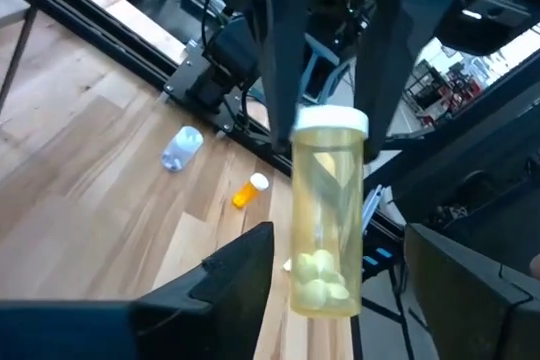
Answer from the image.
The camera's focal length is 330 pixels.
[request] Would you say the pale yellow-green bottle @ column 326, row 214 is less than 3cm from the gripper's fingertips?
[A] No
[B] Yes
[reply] B
